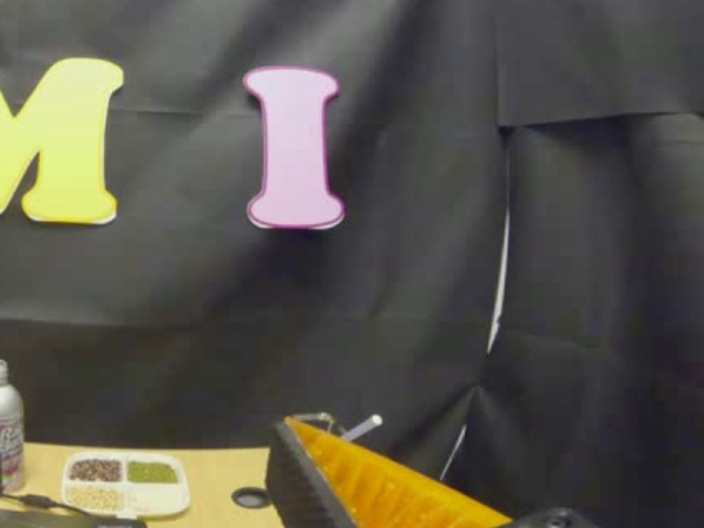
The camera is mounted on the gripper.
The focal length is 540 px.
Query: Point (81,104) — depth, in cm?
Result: 73
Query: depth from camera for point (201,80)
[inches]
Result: 32
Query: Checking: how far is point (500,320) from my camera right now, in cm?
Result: 101
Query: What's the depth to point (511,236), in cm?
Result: 99
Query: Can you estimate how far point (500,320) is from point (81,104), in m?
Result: 0.88
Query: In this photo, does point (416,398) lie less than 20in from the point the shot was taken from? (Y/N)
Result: N.
